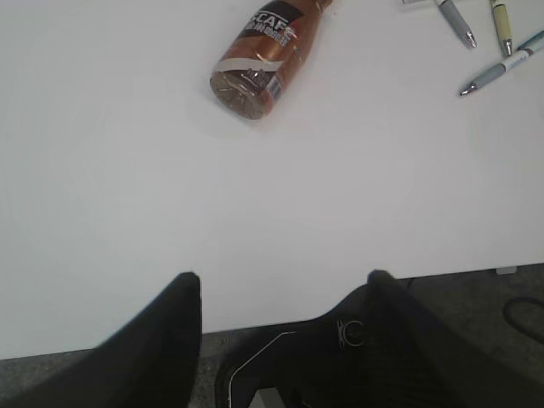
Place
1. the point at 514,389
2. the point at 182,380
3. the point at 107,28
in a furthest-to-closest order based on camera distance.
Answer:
the point at 107,28
the point at 182,380
the point at 514,389

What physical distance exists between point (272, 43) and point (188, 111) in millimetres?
95

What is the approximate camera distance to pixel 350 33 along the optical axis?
0.418m

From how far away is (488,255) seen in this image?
39.7 centimetres

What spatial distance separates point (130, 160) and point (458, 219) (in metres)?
0.297

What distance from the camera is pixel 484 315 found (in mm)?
1153

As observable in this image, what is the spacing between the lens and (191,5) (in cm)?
39.9

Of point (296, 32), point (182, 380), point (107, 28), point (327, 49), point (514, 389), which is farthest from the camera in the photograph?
point (327, 49)

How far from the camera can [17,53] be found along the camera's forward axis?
367 mm

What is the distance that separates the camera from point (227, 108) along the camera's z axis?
0.386m

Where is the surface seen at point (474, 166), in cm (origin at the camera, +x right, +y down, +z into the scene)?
(19.2, -3.6, 41.2)

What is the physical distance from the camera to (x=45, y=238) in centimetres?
34.4

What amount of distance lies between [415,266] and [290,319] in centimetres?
12.1

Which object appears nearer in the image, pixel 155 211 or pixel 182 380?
pixel 182 380

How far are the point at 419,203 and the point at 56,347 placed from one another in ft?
1.053

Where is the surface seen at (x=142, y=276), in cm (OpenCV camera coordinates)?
(-10.3, 5.7, 35.0)

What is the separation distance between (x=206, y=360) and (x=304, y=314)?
755mm

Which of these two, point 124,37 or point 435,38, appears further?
point 435,38

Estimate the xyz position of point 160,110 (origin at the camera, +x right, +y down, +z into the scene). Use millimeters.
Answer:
(-97, -81, 376)

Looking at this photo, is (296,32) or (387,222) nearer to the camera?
(296,32)

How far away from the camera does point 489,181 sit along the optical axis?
41.1cm

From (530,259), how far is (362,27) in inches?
10.60

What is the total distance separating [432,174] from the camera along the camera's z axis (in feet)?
1.324
